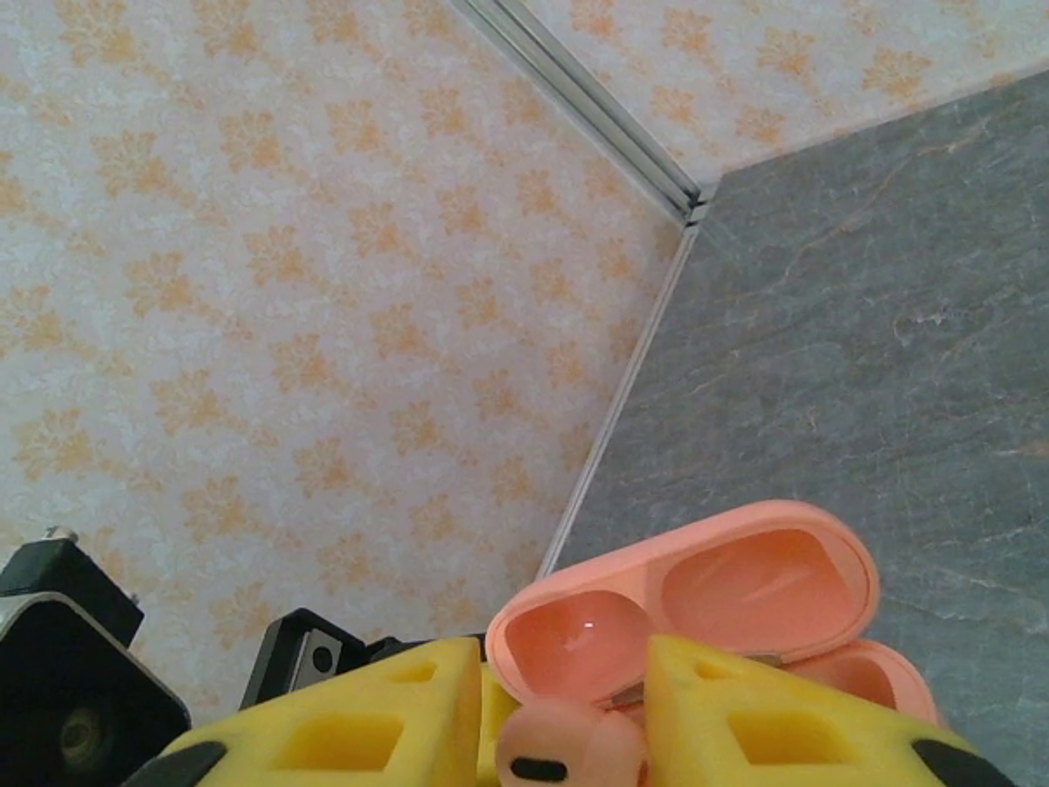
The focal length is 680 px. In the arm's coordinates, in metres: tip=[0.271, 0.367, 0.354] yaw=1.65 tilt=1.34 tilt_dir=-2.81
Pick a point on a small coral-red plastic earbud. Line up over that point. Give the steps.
Small coral-red plastic earbud: at (571, 758)
Where the gripper would land: (624, 691)
Error right in the picture ≈ -0.007 m
Error up in the picture ≈ -0.008 m
Picture right, in the arm's axes = (cos(yaw), sin(yaw)) = (cos(1.65), sin(1.65)) = (-0.079, 0.997)
Picture up, in the arm's axes = (-sin(yaw), cos(yaw)) = (-0.997, -0.079)
Move = error right × picture right + error up × picture up = -0.007 × (-0.079, 0.997) + (-0.008) × (-0.997, -0.079) = (0.009, -0.006) m
Target = tip + move = (0.271, 0.367) + (0.009, -0.006) = (0.280, 0.361) m
Length of the move = √(0.009² + (-0.006)²) = 0.011 m
Lined up before moving (within 0.02 m)? 0.011 < 0.02, so yes
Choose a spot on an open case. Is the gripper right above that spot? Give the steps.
Open case: at (766, 584)
Where the gripper would land: (624, 691)
Error right in the picture ≈ 0.023 m
Error up in the picture ≈ 0.010 m
Picture right, in the arm's axes = (cos(yaw), sin(yaw)) = (cos(1.65), sin(1.65)) = (-0.079, 0.997)
Picture up, in the arm's axes = (-sin(yaw), cos(yaw)) = (-0.997, -0.079)
Move = error right × picture right + error up × picture up = 0.023 × (-0.079, 0.997) + 0.010 × (-0.997, -0.079) = (-0.012, 0.022) m
Target = tip + move = (0.271, 0.367) + (-0.012, 0.022) = (0.259, 0.389) m
Length of the move = √((-0.012)² + 0.022²) = 0.025 m
Lined up (within 0.02 m)? 0.025 ≥ 0.02, so no
